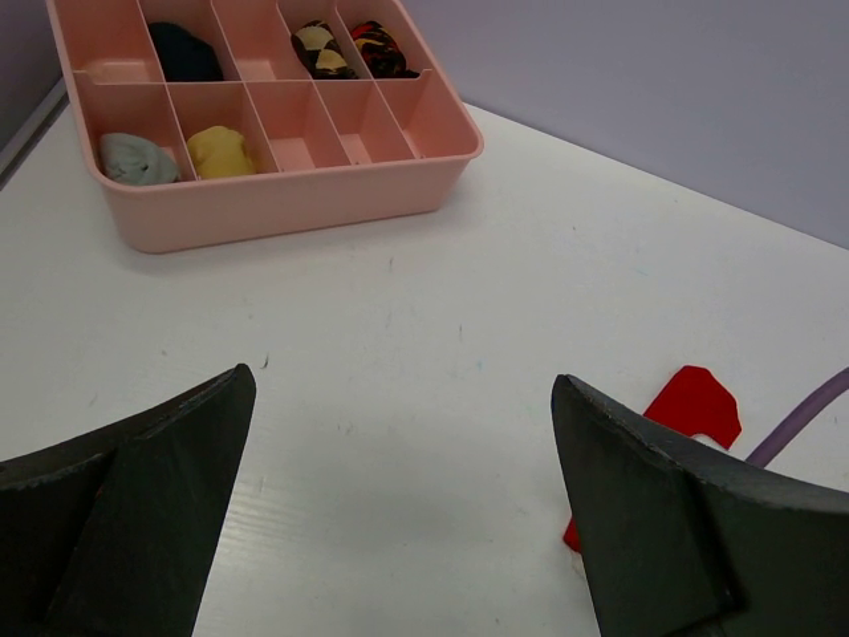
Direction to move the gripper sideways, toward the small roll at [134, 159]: left.
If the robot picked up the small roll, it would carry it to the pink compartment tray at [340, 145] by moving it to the right in the frame.
